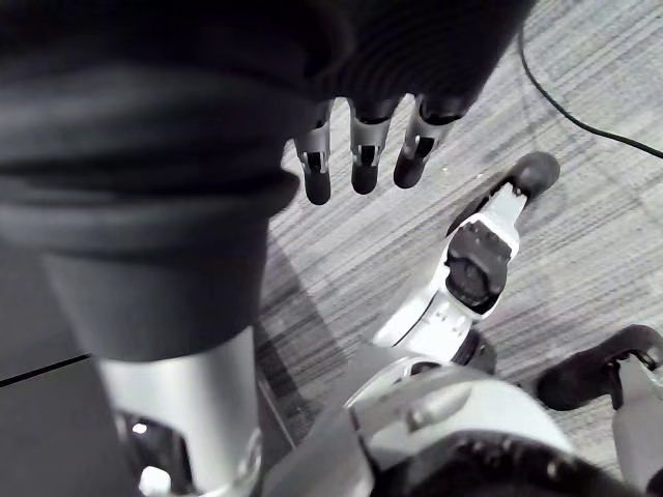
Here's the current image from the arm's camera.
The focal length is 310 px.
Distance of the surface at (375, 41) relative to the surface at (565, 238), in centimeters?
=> 62.1cm
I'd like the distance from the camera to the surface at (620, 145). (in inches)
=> 19.2in
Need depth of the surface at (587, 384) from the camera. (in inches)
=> 19.1in
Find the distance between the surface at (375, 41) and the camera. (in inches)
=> 2.4in
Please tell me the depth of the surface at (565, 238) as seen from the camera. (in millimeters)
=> 532mm
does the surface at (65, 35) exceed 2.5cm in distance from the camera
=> yes
